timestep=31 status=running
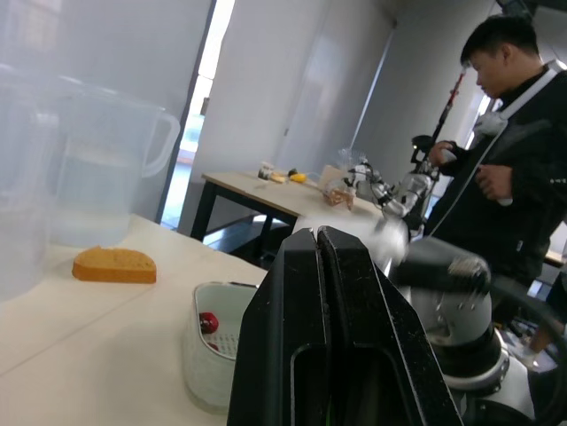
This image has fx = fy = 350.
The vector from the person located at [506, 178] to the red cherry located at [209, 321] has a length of 33.7 inches.
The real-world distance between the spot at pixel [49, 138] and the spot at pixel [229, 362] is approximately 11.7 inches.
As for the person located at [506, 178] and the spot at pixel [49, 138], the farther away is the person located at [506, 178].
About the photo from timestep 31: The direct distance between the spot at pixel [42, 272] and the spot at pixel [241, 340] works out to 20.6 inches.
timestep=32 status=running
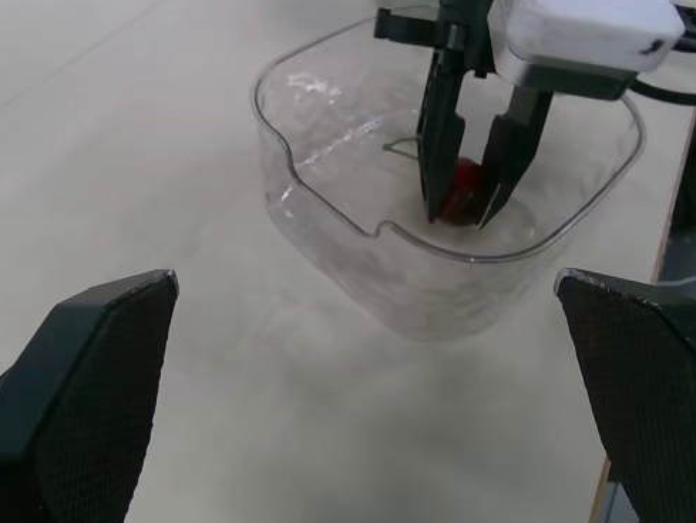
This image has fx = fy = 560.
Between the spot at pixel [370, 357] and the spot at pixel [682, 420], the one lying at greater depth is the spot at pixel [370, 357].
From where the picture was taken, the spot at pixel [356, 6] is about 17.1 inches away.
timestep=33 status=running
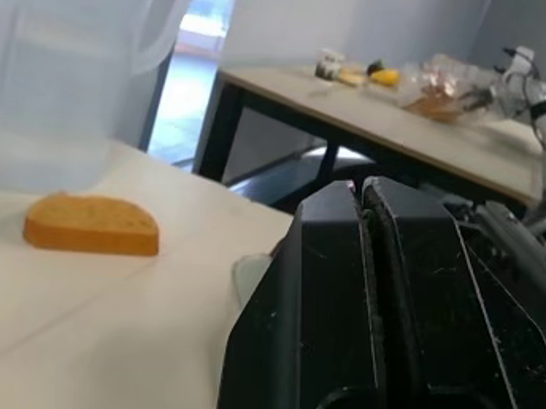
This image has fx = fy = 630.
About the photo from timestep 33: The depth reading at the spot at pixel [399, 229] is 2.9 inches.
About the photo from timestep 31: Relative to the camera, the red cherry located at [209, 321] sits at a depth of 17.0 inches.
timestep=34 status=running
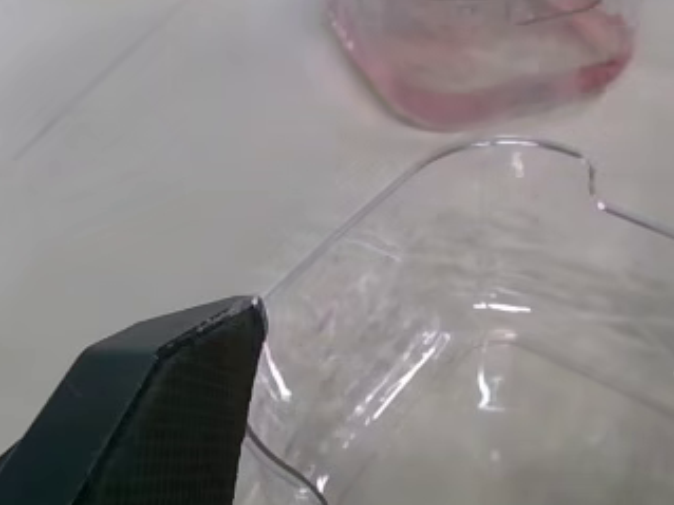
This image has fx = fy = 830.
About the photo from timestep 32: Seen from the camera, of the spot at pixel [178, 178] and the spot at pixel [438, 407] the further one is the spot at pixel [178, 178].
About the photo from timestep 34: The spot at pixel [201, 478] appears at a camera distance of 3.2 inches.
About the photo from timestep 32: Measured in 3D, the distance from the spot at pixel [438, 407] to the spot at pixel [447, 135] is 4.7 inches.
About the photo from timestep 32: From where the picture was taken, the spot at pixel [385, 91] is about 13.7 inches away.
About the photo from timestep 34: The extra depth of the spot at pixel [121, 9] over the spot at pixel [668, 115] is 3.9 inches.
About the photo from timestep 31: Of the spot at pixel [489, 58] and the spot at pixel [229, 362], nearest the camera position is the spot at pixel [229, 362].
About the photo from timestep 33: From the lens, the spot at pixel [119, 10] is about 25.4 inches away.
